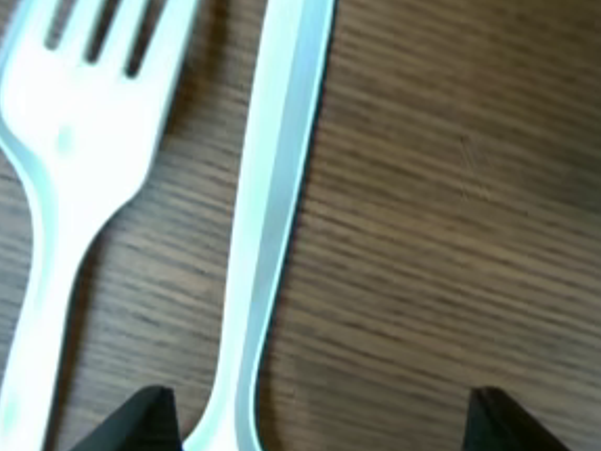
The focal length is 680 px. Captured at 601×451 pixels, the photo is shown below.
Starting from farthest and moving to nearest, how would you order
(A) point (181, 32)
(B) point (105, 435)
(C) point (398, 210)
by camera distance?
(C) point (398, 210) → (A) point (181, 32) → (B) point (105, 435)

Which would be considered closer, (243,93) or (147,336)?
(243,93)

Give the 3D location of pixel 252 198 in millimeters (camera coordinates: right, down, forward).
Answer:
(-9, -5, 126)

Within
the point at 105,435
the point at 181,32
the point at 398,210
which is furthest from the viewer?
the point at 398,210

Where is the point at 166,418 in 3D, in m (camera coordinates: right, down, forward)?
(-0.018, 0.025, 0.093)

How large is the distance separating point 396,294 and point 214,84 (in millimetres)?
53

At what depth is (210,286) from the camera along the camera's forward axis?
0.448 ft

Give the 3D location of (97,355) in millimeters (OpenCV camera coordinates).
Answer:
(-43, 27, 147)

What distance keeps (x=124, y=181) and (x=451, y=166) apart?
5.6 centimetres

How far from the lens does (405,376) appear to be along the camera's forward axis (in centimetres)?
14.2

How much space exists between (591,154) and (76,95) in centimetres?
8.7

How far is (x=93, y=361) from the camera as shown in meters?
0.148

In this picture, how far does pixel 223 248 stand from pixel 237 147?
21 mm

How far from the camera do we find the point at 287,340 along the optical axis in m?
0.141

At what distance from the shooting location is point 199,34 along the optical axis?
0.115 m

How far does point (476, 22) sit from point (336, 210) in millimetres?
42

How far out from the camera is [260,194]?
0.125 metres

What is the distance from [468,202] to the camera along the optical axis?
0.123 metres

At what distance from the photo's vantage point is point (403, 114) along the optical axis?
0.117m

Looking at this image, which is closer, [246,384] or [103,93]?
[103,93]

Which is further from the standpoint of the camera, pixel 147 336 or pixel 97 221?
pixel 147 336

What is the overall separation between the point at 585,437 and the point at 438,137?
0.075 m

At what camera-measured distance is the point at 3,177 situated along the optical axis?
13.0cm
